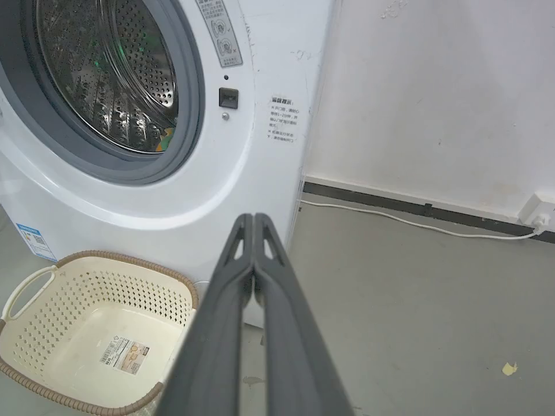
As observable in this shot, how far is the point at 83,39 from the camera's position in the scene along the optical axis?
41.1 cm

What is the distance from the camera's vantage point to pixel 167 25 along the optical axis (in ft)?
0.914

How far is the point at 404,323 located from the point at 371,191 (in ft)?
1.357

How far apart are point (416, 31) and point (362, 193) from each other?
457 millimetres

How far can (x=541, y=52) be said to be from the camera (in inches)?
25.85

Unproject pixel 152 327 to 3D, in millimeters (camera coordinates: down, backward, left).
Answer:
(253, -569, 265)

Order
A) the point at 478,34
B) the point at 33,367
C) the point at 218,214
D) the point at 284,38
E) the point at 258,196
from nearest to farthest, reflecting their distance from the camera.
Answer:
1. the point at 284,38
2. the point at 258,196
3. the point at 218,214
4. the point at 33,367
5. the point at 478,34

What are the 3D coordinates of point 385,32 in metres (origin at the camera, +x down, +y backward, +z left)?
(-0.418, -0.683, -0.253)

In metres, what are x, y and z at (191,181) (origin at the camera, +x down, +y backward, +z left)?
(-0.040, -0.404, 0.128)

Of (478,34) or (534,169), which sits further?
(534,169)

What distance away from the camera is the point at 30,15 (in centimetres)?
36.8

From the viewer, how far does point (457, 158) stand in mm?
832

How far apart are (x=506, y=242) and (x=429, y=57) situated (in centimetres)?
60.0

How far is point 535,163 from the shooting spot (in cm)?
80.3

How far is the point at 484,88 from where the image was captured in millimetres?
719

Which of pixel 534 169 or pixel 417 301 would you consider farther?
pixel 534 169

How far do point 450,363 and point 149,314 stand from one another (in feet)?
2.092

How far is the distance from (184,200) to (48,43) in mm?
344

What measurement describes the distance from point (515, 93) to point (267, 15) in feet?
2.462

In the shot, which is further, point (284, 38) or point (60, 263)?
point (60, 263)

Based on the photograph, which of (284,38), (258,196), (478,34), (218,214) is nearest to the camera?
(284,38)

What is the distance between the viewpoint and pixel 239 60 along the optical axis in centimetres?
29.1

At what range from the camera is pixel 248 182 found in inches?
14.15
